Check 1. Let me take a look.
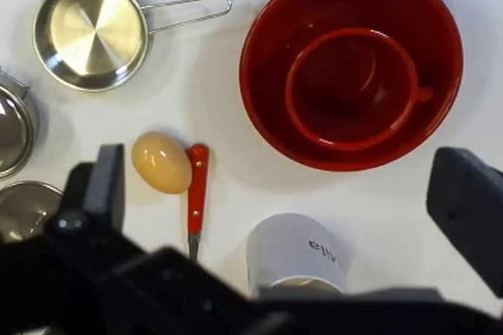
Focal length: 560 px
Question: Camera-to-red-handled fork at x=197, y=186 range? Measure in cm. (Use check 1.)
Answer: 51.6 centimeters.

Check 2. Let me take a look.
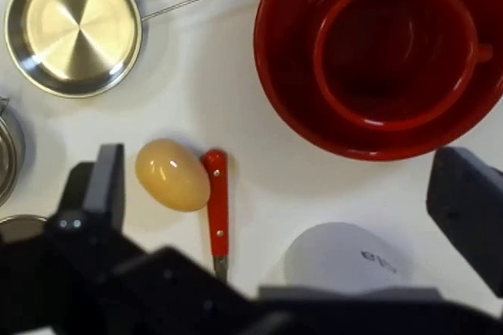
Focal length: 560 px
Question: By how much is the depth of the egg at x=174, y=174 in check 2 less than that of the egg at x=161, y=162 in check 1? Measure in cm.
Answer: 7.9 centimeters.

